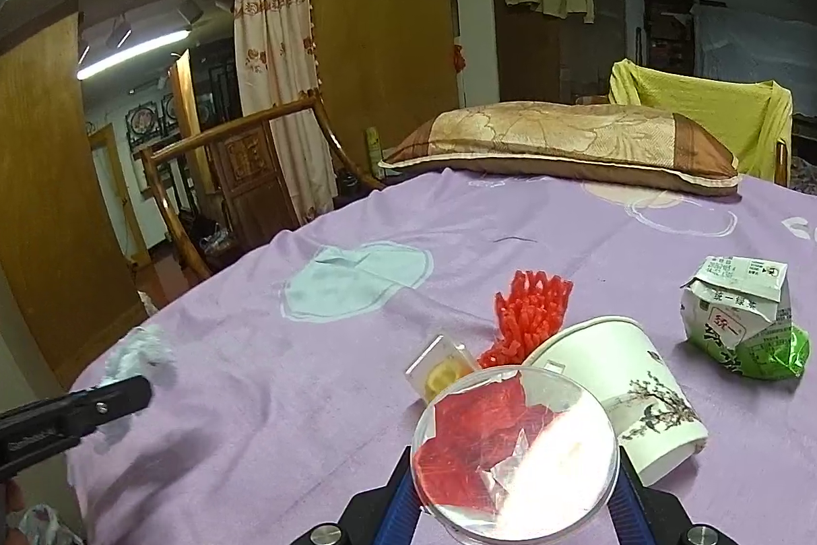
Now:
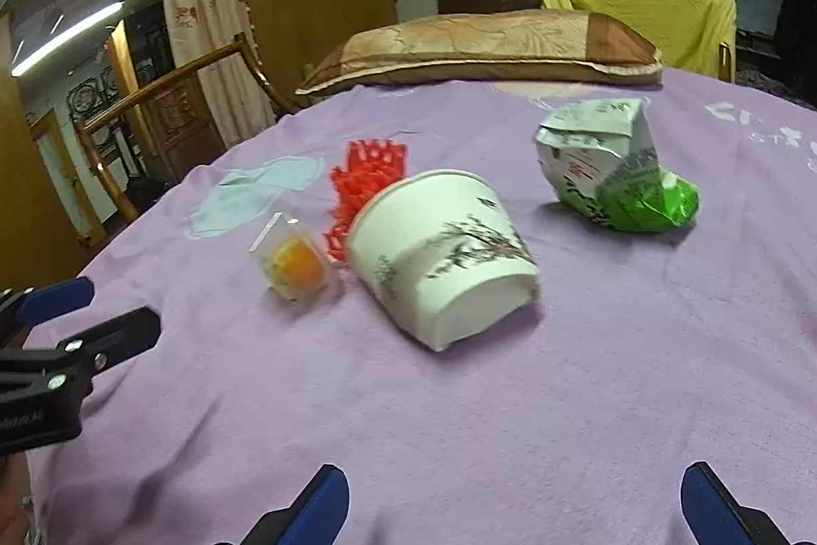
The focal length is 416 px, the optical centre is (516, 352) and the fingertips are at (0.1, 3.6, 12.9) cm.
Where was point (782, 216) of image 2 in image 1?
out of view
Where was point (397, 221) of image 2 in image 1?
[581, 370]
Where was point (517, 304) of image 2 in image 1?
[683, 459]
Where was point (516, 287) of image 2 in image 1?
[691, 447]
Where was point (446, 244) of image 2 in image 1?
[636, 405]
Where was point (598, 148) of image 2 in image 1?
[749, 310]
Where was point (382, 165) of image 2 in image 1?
[547, 300]
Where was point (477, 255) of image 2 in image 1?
[665, 419]
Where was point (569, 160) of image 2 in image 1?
[716, 313]
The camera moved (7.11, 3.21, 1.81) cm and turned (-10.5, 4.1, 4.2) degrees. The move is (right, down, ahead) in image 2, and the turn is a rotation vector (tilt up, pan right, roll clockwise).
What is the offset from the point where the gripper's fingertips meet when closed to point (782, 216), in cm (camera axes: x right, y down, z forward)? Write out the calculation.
Match in image 1: out of view, so can't triangulate
Estimated depth ~ 24.2 cm
Right of the camera ~ 19.1 cm
Down from the camera ~ -9.8 cm
Offset = (right, down, depth) - fingertips = (19.1, -9.8, 24.2) - (0.1, 3.6, 12.9) = (19.0, -13.4, 11.3) cm
Between the fingers? no
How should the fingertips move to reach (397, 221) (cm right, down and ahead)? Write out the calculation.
Match in image 1: (581, 370)
Lens distortion: small
Corrected for the turn = (581, 370) rotated by (10.5, -4.1, -4.2) degrees = (550, 290)
Disparity in x = 550 - 397 = 153 px
Pixels from centre = 550 - 516 = 34 px
Depth = (focal length * move right - pixels from centre * move ahead) / disparity = (416 * 7.11 - 34 * 1.81) / 153 = (2957.76 - 61.54) / 153 = 2896.22 / 153 = 18.9 cm
Right of the camera ~ -5.8 cm
Down from the camera ~ -6.4 cm
Offset = (right, down, depth) - fingertips = (-5.8, -6.4, 18.9) - (0.1, 3.6, 12.9) = (-5.9, -10.0, 6.0) cm
Between the fingers? no
